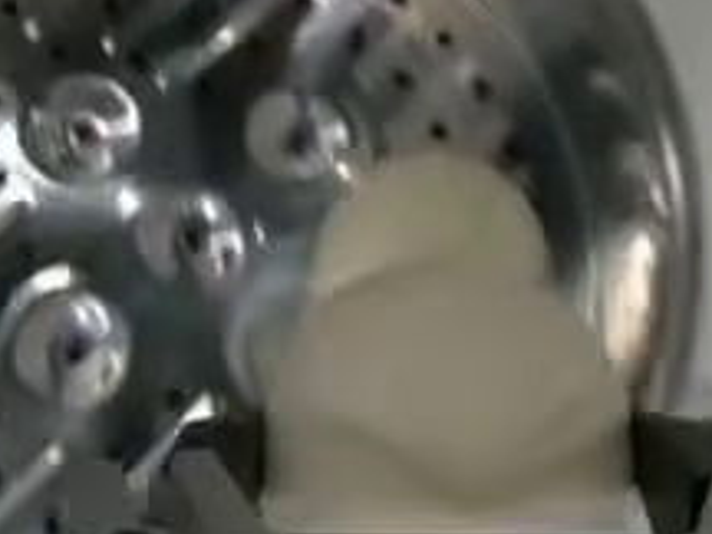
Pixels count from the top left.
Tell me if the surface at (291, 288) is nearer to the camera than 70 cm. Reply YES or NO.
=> YES
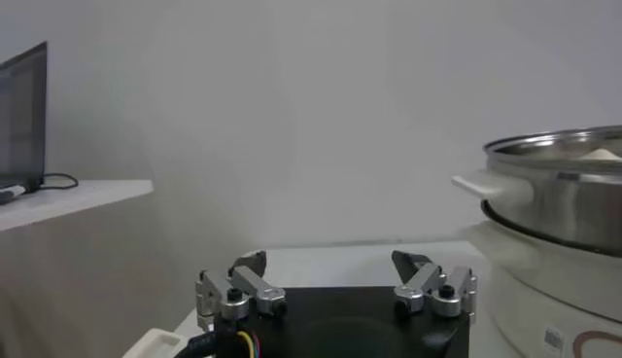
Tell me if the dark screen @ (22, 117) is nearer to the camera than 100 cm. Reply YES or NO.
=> YES
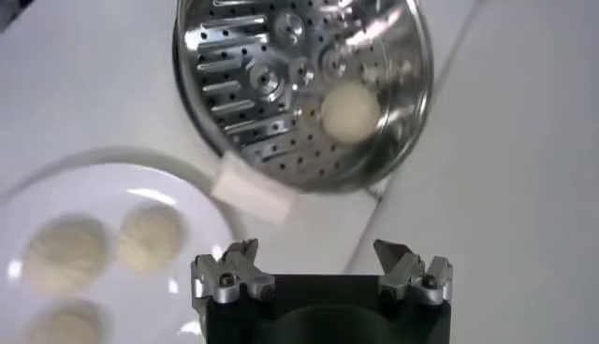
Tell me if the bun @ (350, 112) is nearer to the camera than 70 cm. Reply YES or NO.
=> YES
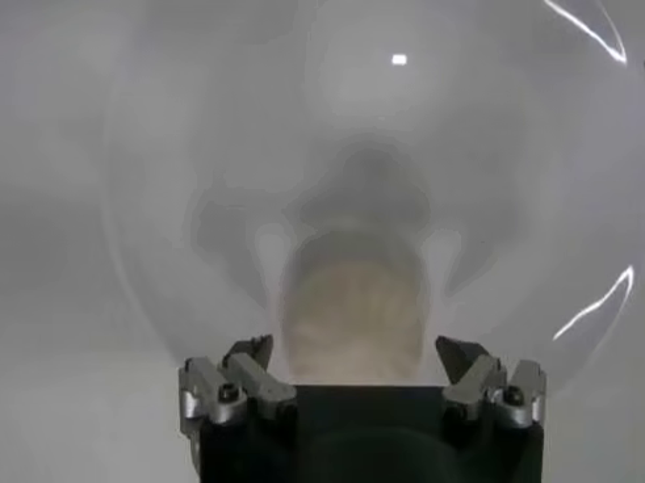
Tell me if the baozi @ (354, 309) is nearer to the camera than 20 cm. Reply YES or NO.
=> NO
